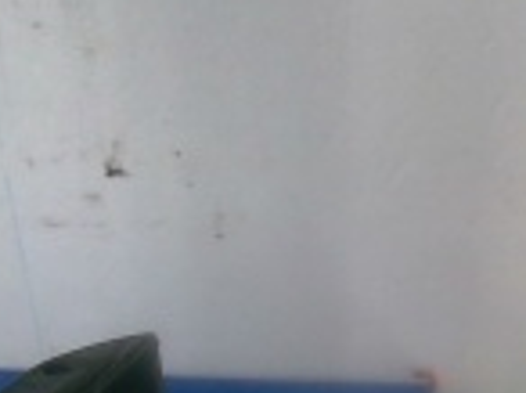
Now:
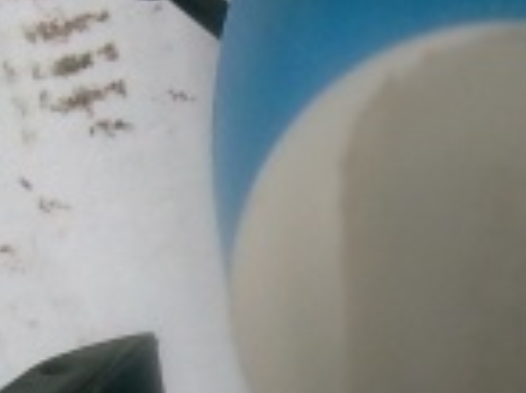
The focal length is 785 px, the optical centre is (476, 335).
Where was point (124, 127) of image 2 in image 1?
out of view
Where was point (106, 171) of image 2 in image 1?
out of view
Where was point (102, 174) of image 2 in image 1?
out of view
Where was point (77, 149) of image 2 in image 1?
out of view
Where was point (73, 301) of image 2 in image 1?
[85, 2]
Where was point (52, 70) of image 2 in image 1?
out of view
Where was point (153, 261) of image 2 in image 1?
out of view
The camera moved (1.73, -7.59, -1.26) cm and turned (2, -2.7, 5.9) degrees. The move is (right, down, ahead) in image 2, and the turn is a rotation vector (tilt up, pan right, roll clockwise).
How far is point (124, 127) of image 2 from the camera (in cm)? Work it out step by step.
Same point in image 1: out of view, so can't triangulate
Depth ≈ 26.1 cm
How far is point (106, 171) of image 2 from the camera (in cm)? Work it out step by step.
Same point in image 1: out of view, so can't triangulate
Depth ≈ 26.6 cm
